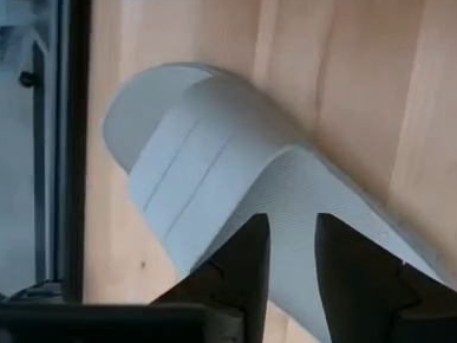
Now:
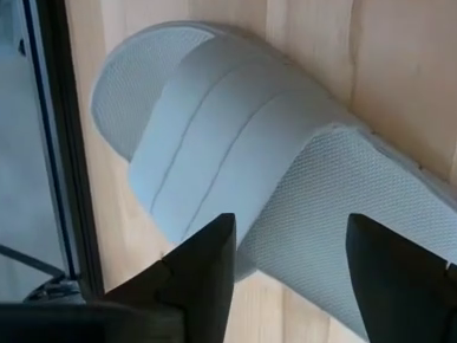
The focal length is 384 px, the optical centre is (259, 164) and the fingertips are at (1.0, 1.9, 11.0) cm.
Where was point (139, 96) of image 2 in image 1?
[144, 118]
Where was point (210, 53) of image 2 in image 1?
[207, 89]
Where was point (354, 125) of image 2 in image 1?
[313, 150]
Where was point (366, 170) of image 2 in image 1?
[319, 190]
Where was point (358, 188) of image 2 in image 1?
[311, 204]
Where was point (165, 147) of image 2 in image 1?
[163, 158]
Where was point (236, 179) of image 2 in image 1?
[214, 189]
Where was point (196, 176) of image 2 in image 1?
[185, 184]
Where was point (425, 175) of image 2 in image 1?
[368, 197]
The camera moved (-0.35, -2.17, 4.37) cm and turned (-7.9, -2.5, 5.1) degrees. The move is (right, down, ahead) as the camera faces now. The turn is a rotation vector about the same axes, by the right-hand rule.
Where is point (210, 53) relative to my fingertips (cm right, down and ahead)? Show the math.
Same point in image 1: (207, 89)
Lens distortion: small
Corrected for the turn = (207, 89) rotated by (7.9, 2.5, -5.1) degrees = (213, 37)
Parallax in y = 37 - 53 = -16 px
Pixels from centre = 37 - 164 = -127 px
Depth = (focal length * move down - pixels from centre * move ahead) / parallax = (384 * (-2.17) - (-127) * 4.37) / (-16) = (-833.28 - (-554.99)) / (-16) = -278.29 / (-16) = 17.4 cm
Right of the camera = (x - centre x) * depth / focal length = (210 - 259) * 17.4 / 384 = -2.2 cm
Down from the camera = (y - centre y) * depth / focal length = (53 - 164) * 17.4 / 384 = -5.0 cm
From the fingertips = (right, down, depth) - fingertips = (-2.2, -5.0, 17.4) - (1.0, 1.9, 11.0) = (-3.2, -6.9, 6.4) cm
If I closed now, would that point be between the fingertips? no
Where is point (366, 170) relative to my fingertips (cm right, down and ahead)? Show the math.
Same point in image 1: (319, 190)
Lens distortion: small
Corrected for the turn = (319, 190) rotated by (7.9, 2.5, -5.1) degrees = (336, 131)
Parallax in y = 131 - 170 = -39 px
Pixels from centre = 131 - 164 = -33 px
Depth = (focal length * move down - pixels from centre * move ahead) / parallax = (384 * (-2.17) - (-33) * 4.37) / (-39) = (-833.28 - (-144.21)) / (-39) = -689.07 / (-39) = 17.7 cm
Right of the camera = (x - centre x) * depth / focal length = (366 - 259) * 17.7 / 384 = 4.9 cm
Down from the camera = (y - centre y) * depth / focal length = (170 - 164) * 17.7 / 384 = 0.3 cm
From the fingertips = (right, down, depth) - fingertips = (4.9, 0.3, 17.7) - (1.0, 1.9, 11.0) = (3.9, -1.6, 6.7) cm
If I closed now, would that point be between the fingertips? no
